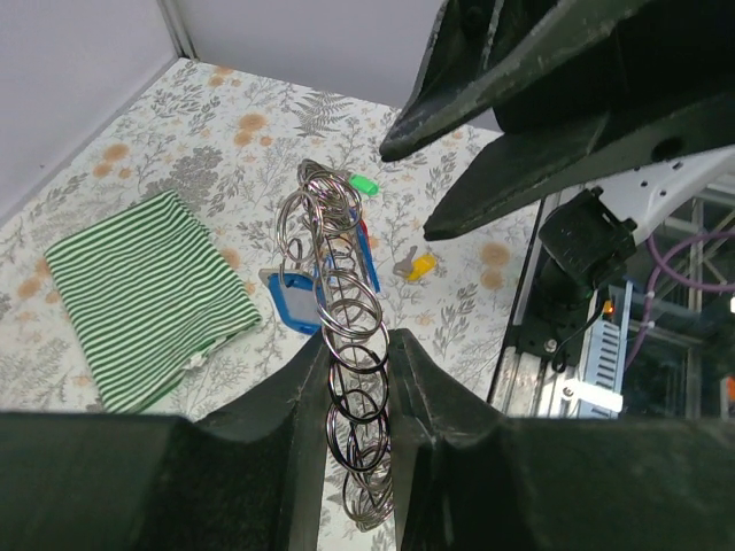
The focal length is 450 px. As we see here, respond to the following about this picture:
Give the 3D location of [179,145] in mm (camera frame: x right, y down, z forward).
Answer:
(-308, -220, 716)

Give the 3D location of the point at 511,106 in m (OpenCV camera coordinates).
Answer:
(0.055, -0.068, 0.173)

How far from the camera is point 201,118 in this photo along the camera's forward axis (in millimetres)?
748

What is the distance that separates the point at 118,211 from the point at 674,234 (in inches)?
31.21

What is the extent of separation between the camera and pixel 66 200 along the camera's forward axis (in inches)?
25.89

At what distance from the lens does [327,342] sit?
0.402 feet

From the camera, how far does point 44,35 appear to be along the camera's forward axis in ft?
2.096

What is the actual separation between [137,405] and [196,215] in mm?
279

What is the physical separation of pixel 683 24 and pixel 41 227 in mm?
751

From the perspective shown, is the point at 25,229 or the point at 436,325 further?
the point at 25,229

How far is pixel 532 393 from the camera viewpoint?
492mm

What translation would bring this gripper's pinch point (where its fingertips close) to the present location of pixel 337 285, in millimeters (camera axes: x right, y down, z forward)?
(-6, -17, -19)

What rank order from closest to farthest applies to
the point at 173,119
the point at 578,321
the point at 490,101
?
the point at 490,101
the point at 578,321
the point at 173,119

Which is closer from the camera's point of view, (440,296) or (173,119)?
(440,296)

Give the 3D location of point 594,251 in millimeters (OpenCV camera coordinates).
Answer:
(216, -28, 428)

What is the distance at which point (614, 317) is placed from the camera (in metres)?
0.543

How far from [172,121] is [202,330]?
430mm

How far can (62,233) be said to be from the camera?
0.624 m

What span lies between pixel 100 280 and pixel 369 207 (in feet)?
1.204

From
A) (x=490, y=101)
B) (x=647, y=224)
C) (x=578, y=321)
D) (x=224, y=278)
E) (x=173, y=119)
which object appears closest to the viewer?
(x=490, y=101)

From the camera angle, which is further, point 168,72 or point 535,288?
point 168,72

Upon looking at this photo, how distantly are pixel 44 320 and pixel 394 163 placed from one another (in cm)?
51.7

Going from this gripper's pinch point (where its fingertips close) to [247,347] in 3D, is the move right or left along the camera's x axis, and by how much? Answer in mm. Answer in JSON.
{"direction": "left", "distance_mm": 141}

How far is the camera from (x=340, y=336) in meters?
0.127

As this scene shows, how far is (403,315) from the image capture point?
1.791 feet

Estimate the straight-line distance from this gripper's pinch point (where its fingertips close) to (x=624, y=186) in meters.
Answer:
0.386

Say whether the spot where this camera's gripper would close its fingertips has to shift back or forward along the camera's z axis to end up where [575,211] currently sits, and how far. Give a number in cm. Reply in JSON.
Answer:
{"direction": "forward", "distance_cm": 29.3}
